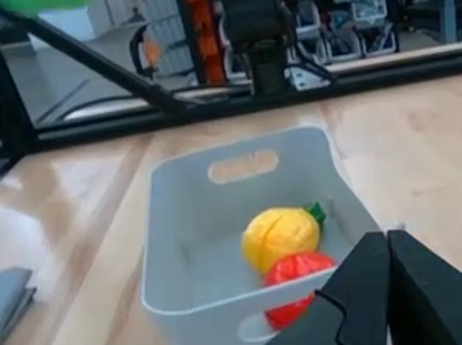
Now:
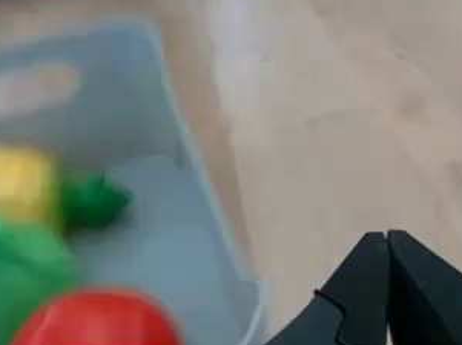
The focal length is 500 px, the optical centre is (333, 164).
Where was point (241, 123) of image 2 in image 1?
[367, 195]
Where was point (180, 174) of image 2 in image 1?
[331, 222]
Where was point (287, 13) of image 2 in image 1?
[392, 129]
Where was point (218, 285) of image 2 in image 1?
hidden
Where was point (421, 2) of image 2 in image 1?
out of view
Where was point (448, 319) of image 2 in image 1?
on the gripper
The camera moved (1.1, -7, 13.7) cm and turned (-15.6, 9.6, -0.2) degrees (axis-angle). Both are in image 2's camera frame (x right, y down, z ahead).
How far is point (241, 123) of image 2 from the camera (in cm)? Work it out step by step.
Same point in image 1: (367, 195)
Lens distortion: small
Without the rotation = (367, 195) rotated by (15.6, -9.6, 0.2) degrees = (282, 57)
Disparity in y = 57 - 123 = -66 px
Pixels from centre = 57 - 164 = -107 px
Depth = (focal length * move down - pixels from centre * move ahead) / disparity = (500 * (-7) - (-107) * 13.7) / (-66) = (-3500 - (-1465.9)) / (-66) = -2034.1 / (-66) = 30.8 cm
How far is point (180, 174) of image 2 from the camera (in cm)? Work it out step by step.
Same point in image 1: (331, 222)
Lens distortion: small
Without the rotation = (331, 222) rotated by (15.6, -9.6, 0.2) degrees = (246, 84)
Disparity in y = 84 - 174 = -90 px
Pixels from centre = 84 - 164 = -80 px
Depth = (focal length * move down - pixels from centre * move ahead) / disparity = (500 * (-7) - (-80) * 13.7) / (-90) = (-3500 - (-1096)) / (-90) = -2404 / (-90) = 26.7 cm
